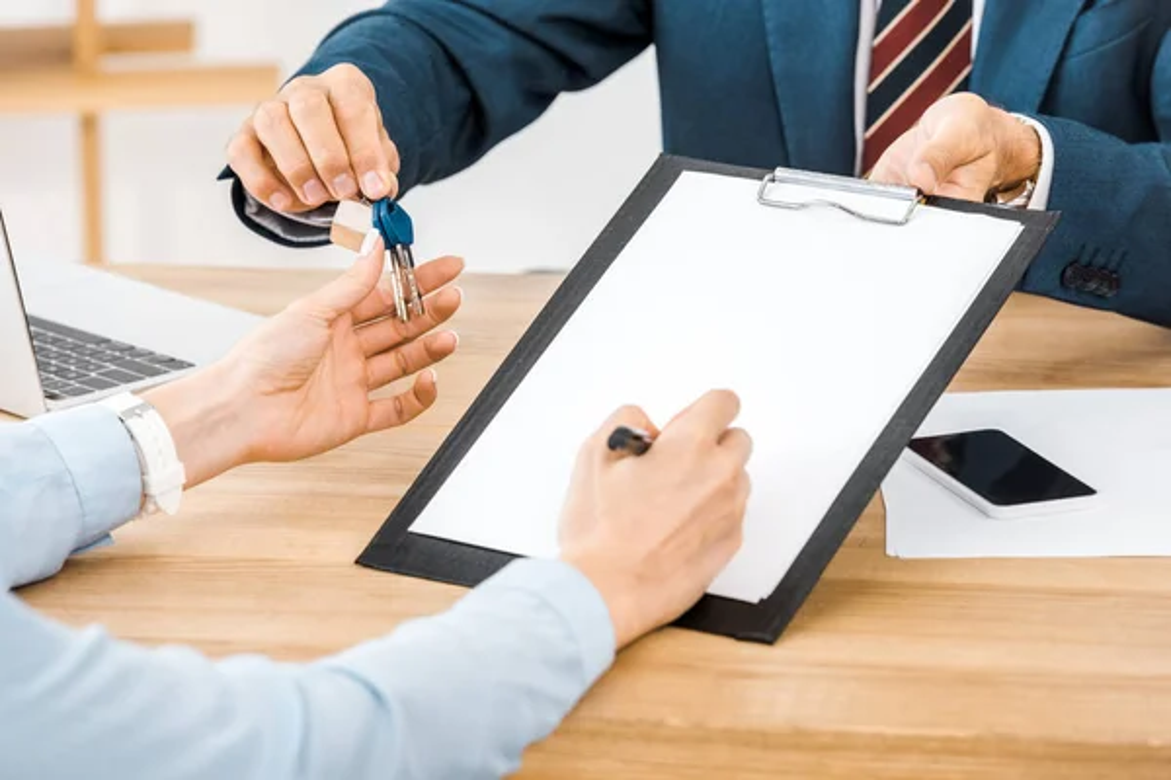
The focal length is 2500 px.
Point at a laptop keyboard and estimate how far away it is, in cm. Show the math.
Pixel: (90, 361)
Opposite edges: (36, 353), (190, 367)
Size in the image = √((190 - 36)² + (367 - 353)²) = 155 px
Physical size ≈ 9.7 cm
Distance = focal length × physical size / size in the image = 2500 × 9.7 / 155 = 156.5 cm
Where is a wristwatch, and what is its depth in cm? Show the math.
Pixel: (151, 453)
Opposite edges: (127, 392), (174, 513)
Size in the image = √((174 - 127)² + (513 - 392)²) = 130 px
Physical size ≈ 7.0 cm
Distance = focal length × physical size / size in the image = 2500 × 7.0 / 130 = 134.6 cm
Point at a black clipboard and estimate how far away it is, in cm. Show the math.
Pixel: (563, 309)
Opposite edges: (358, 560), (1054, 221)
Size in the image = √((1054 - 358)² + (560 - 221)²) = 774 px
Physical size ≈ 40.4 cm
Distance = focal length × physical size / size in the image = 2500 × 40.4 / 774 = 130.5 cm
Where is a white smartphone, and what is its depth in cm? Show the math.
Pixel: (1000, 474)
Opposite edges: (908, 447), (1093, 502)
Size in the image = √((1093 - 908)² + (502 - 447)²) = 193 px
Physical size ≈ 10.7 cm
Distance = focal length × physical size / size in the image = 2500 × 10.7 / 193 = 138.6 cm
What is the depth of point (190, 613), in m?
1.257
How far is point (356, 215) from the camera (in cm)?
149.5
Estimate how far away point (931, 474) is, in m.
1.391
